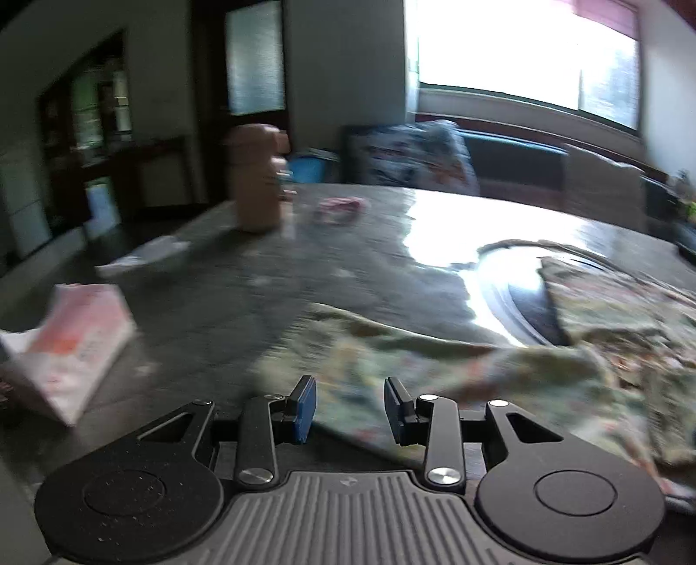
depth to the point at (x=81, y=343) (centimetres) = 19
sensor-to-point at (x=346, y=500) distance (centimetres) = 5
camera depth of the point at (x=185, y=157) (centimetres) = 222
